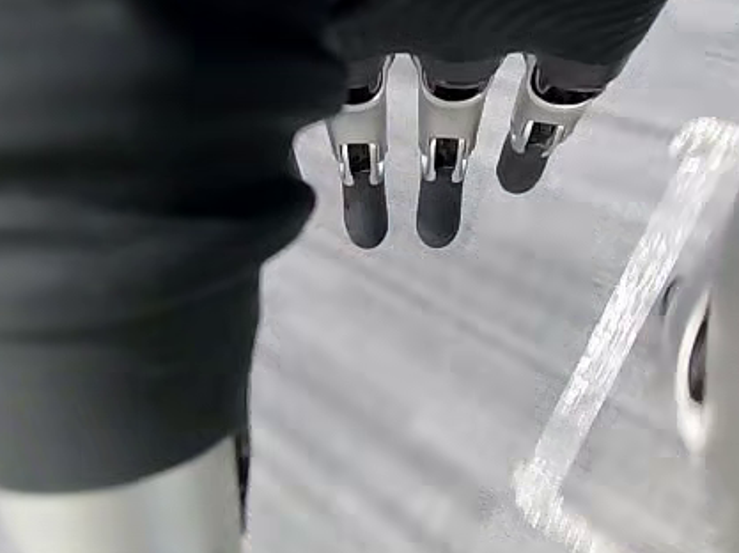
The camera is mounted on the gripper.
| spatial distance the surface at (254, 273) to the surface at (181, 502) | 0.026 meters |
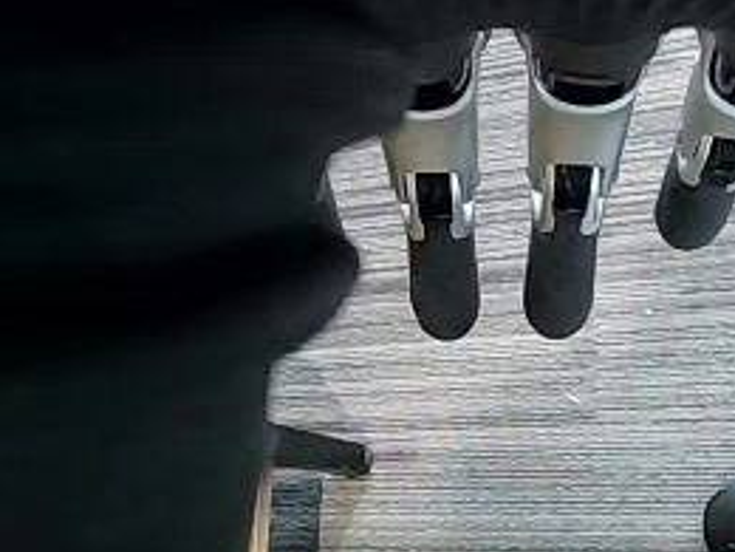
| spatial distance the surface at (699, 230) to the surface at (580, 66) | 0.076 meters |
